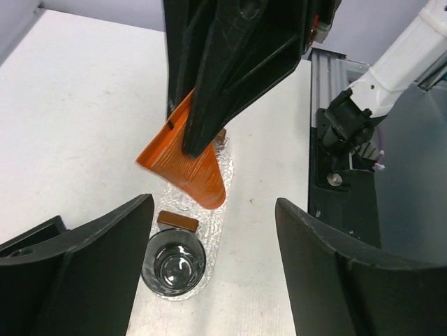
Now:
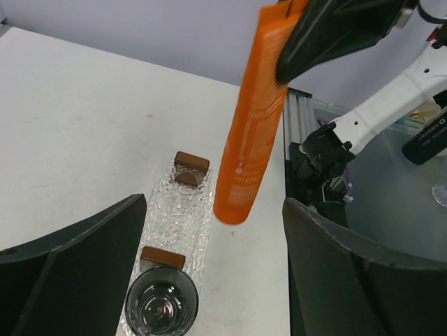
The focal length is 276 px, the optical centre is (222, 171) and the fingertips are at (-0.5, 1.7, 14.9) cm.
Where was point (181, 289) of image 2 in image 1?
[193, 249]
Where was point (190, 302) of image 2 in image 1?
[200, 261]
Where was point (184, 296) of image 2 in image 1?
[196, 256]
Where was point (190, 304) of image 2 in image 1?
[200, 263]
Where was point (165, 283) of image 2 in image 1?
[179, 244]
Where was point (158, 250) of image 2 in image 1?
[173, 215]
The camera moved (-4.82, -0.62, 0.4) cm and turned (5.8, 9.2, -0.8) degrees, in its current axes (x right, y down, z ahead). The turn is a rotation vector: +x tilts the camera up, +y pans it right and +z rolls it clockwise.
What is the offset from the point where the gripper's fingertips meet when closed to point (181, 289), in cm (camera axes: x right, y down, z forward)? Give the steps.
Same point in image 1: (193, 249)
Lens distortion: small
With the camera's turn undone = (193, 249) rotated by (-5.8, -9.2, 0.8) degrees = (144, 282)
Parallax in x = 144 - 181 = -37 px
Pixels from centre = 144 - 222 = -78 px
Depth = (focal length * move right - pixels from centre * move ahead) / parallax = (276 * (-4.82) - (-78) * 0.4) / (-37) = (-1330.32 - (-31.2)) / (-37) = -1299.12 / (-37) = 35.1 cm
Right of the camera = (x - centre x) * depth / focal length = (181 - 222) * 35.1 / 276 = -5.2 cm
Down from the camera = (y - centre y) * depth / focal length = (289 - 171) * 35.1 / 276 = 15.0 cm
Offset = (right, down, depth) - fingertips = (-5.2, 15.0, 35.1) - (-0.5, 1.7, 14.9) = (-4.7, 13.3, 20.2) cm
If I closed now, would that point be between the fingertips? no
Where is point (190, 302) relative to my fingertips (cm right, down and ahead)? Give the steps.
Same point in image 1: (200, 261)
Lens distortion: small
With the camera's turn undone = (200, 261) rotated by (-5.8, -9.2, 0.8) degrees = (151, 295)
Parallax in x = 151 - 190 = -39 px
Pixels from centre = 151 - 222 = -71 px
Depth = (focal length * move right - pixels from centre * move ahead) / parallax = (276 * (-4.82) - (-71) * 0.4) / (-39) = (-1330.32 - (-28.4)) / (-39) = -1301.92 / (-39) = 33.4 cm
Right of the camera = (x - centre x) * depth / focal length = (190 - 222) * 33.4 / 276 = -3.9 cm
Down from the camera = (y - centre y) * depth / focal length = (302 - 171) * 33.4 / 276 = 15.9 cm
Offset = (right, down, depth) - fingertips = (-3.9, 15.9, 33.4) - (-0.5, 1.7, 14.9) = (-3.4, 14.2, 18.5) cm
If I closed now, would that point be between the fingertips? no
